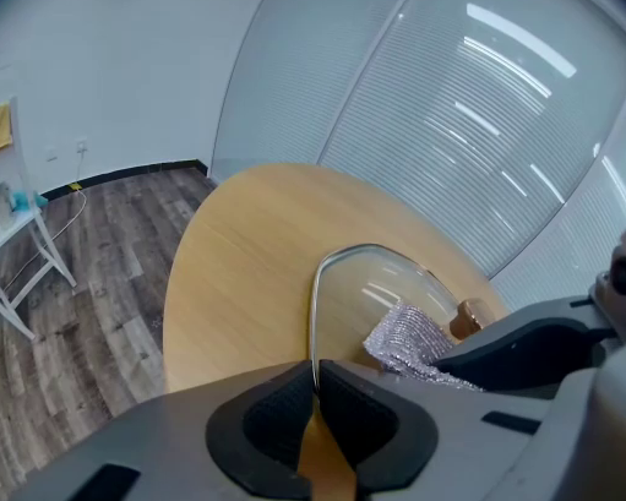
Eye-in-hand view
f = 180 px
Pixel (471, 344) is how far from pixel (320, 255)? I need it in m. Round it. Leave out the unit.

0.16

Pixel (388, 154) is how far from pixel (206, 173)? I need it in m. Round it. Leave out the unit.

1.64

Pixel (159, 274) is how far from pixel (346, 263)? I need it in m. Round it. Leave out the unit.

1.00

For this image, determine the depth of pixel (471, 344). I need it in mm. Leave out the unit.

81

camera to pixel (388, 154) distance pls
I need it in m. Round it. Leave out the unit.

0.78

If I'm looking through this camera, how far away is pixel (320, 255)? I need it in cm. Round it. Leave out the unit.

21

